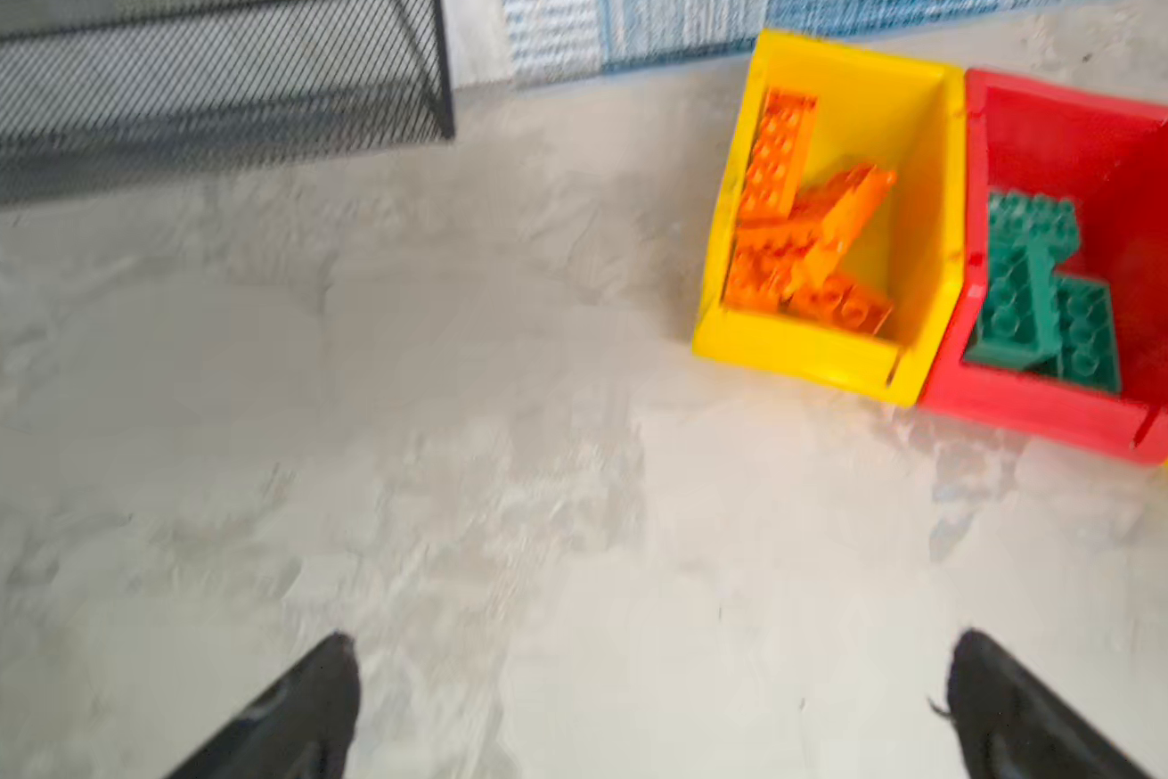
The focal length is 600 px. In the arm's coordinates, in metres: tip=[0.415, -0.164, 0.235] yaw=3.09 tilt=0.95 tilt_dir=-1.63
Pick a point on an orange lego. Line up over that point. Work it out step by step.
Orange lego: pixel (844, 306)
Spot straight below the gripper: (642, 655)
Offset right in the image ~ 0.115 m
Offset up in the image ~ 0.161 m
Image right, in the arm's axes = (cos(yaw), sin(yaw)) = (cos(3.09), sin(3.09)) = (-0.999, 0.052)
Image up, in the arm's axes = (-sin(yaw), cos(yaw)) = (-0.052, -0.999)
Move = offset right * image right + offset up * image up = 0.115 * (-0.999, 0.052) + 0.161 * (-0.052, -0.999) = (-0.123, -0.155) m
Goal = tip + move = (0.415, -0.164) + (-0.123, -0.155) = (0.292, -0.319) m
Distance to move = sqrt((-0.123)**2 + (-0.155)**2) = 0.198 m
Lined up before moving (within 0.02 m)? 0.198 >= 0.02, so no
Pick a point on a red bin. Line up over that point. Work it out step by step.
Red bin: pixel (1093, 150)
Spot straight below the gripper: (642, 655)
Offset right in the image ~ 0.268 m
Offset up in the image ~ 0.243 m
Image right, in the arm's axes = (cos(yaw), sin(yaw)) = (cos(3.09), sin(3.09)) = (-0.999, 0.052)
Image up, in the arm's axes = (-sin(yaw), cos(yaw)) = (-0.052, -0.999)
Move = offset right * image right + offset up * image up = 0.268 * (-0.999, 0.052) + 0.243 * (-0.052, -0.999) = (-0.280, -0.229) m
Goal = tip + move = (0.415, -0.164) + (-0.280, -0.229) = (0.135, -0.393) m
Distance to move = sqrt((-0.280)**2 + (-0.229)**2) = 0.362 m
Lined up before moving (within 0.02 m)? 0.362 >= 0.02, so no
